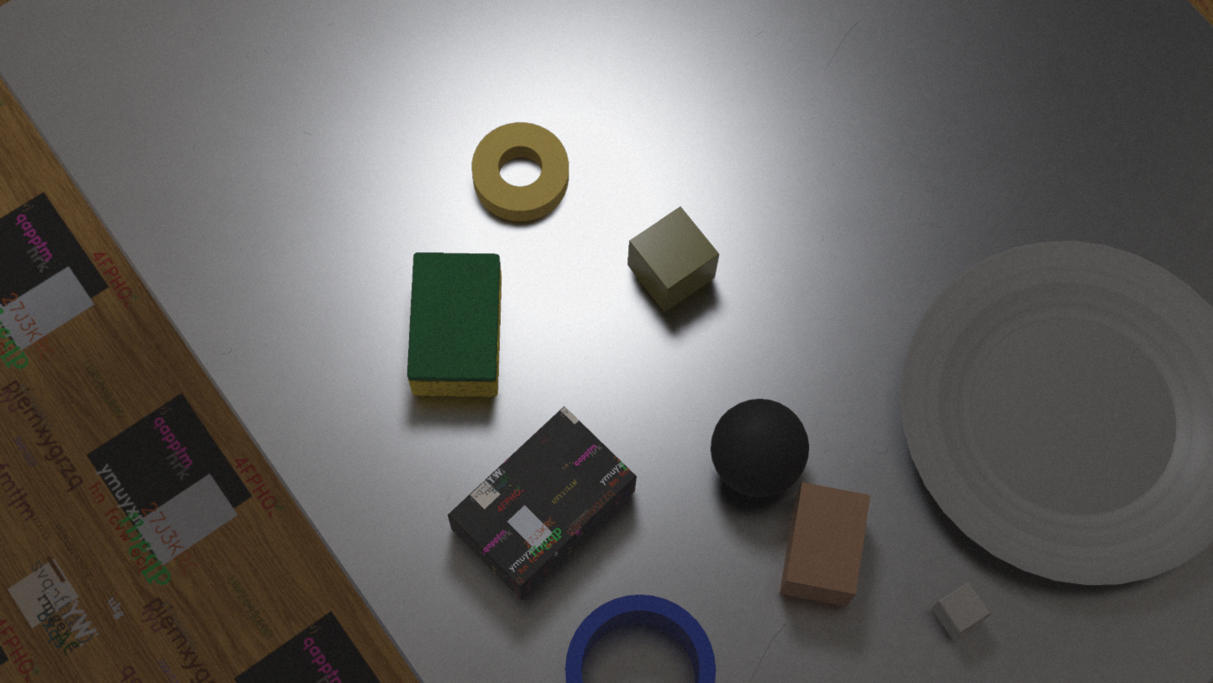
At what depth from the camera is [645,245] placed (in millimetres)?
1243

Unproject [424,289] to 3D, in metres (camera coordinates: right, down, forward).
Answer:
(-0.126, -0.036, 1.234)

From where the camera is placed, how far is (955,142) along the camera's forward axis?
1.32 metres

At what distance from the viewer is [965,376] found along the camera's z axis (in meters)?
1.25

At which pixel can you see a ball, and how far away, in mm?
[760, 447], 1173 mm

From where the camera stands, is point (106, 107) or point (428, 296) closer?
point (428, 296)

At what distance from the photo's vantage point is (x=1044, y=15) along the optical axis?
136.2 cm

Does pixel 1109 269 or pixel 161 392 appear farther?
pixel 161 392

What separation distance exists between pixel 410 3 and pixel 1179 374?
24.80 inches

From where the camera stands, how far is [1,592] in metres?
1.88

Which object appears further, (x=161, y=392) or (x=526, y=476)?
(x=161, y=392)

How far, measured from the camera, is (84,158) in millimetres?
1308

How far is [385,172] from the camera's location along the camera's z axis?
51.52 inches

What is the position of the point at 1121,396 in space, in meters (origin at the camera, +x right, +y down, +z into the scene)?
(0.363, 0.039, 1.255)

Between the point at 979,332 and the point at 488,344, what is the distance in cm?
34.9

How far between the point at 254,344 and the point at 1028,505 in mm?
553

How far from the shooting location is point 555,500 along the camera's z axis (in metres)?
1.19

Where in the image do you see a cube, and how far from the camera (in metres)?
[672, 258], 1.240 metres

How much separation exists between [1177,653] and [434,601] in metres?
0.50
